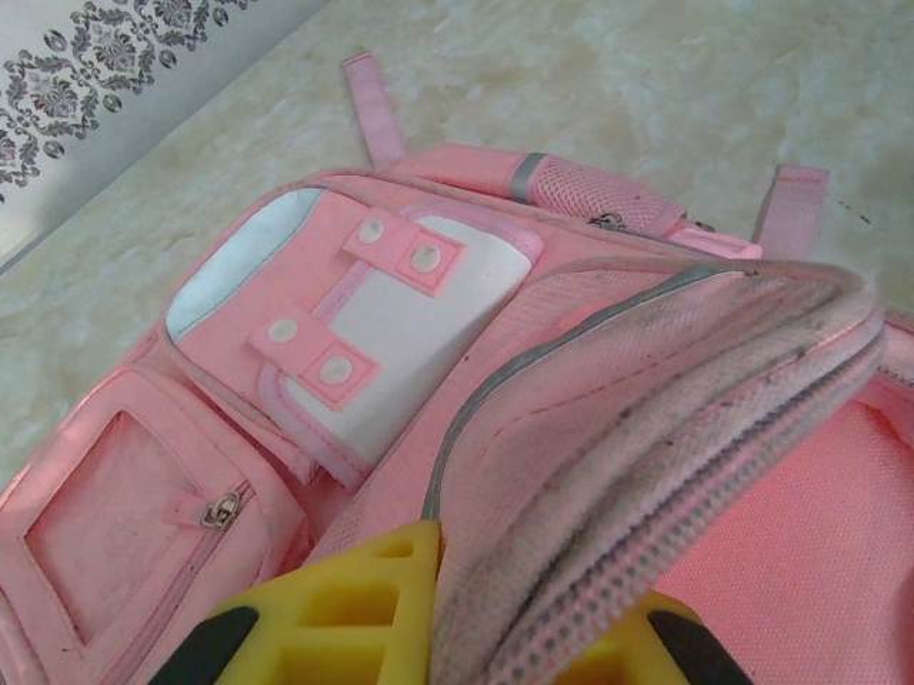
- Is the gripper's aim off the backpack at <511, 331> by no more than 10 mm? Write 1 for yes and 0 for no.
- 0
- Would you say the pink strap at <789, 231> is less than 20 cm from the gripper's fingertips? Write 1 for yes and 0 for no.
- 0
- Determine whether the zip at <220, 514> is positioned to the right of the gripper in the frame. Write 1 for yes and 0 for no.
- 0
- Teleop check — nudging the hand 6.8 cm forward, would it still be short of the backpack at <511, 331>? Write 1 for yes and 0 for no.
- 1
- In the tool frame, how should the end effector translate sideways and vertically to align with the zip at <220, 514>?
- 90 mm to the left, 82 mm down.
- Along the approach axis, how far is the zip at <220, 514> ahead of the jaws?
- 97 mm.
